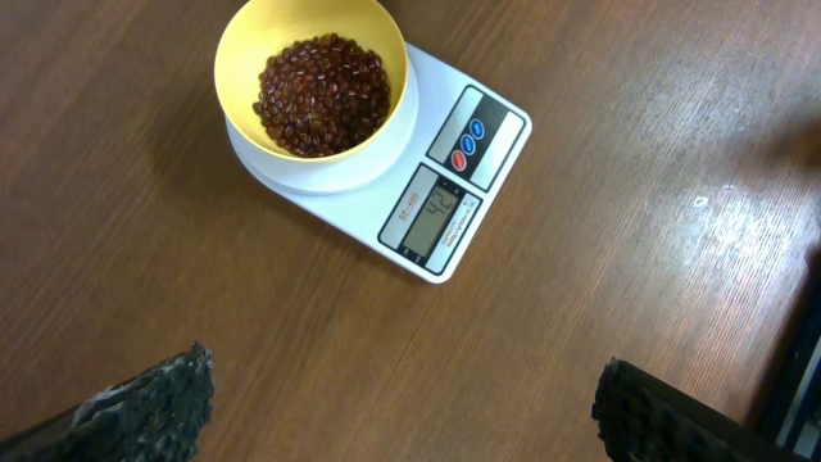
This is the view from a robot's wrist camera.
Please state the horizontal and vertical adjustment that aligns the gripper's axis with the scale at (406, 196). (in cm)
0.4 centimeters left, 4.1 centimeters down

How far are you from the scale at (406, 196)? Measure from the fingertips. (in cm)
Roughly 22.3 centimeters

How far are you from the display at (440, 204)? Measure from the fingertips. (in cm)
Roughly 22.6 centimeters

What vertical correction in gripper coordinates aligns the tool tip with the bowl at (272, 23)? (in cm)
7.5 centimeters up

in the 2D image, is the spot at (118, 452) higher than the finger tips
No

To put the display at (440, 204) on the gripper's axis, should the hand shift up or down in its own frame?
Down

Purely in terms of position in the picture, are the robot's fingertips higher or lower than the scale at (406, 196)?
Lower

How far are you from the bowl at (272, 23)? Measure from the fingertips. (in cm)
Roughly 27.1 centimeters

